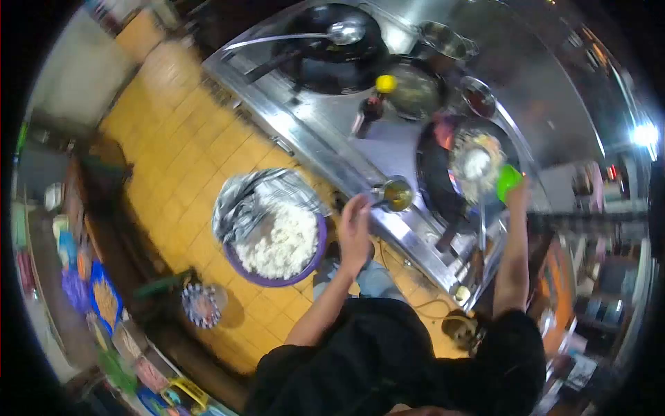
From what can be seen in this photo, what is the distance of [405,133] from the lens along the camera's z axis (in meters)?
0.688

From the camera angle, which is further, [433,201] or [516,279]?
[433,201]

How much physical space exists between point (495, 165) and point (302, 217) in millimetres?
755

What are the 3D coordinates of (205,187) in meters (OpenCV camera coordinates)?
(-0.872, -0.145, 1.194)

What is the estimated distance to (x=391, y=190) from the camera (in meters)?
0.690

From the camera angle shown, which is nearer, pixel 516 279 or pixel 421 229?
pixel 516 279

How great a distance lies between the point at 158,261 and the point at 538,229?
238.7 centimetres

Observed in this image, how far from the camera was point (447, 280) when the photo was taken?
0.657 m

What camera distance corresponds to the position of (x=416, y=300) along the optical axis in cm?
138.8

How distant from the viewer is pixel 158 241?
4.198 feet

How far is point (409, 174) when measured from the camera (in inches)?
27.24

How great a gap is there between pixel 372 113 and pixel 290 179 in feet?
1.120

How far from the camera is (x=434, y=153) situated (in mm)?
671

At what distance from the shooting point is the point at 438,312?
1374mm

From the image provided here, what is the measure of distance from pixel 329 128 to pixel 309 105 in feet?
0.376

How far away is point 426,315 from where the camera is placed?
1383mm

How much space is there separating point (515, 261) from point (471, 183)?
0.425 metres

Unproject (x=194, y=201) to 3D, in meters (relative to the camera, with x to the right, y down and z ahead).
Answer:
(-0.978, -0.050, 1.200)

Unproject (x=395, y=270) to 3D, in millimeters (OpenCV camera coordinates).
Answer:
(384, 421, 1398)

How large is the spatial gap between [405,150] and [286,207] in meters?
0.460
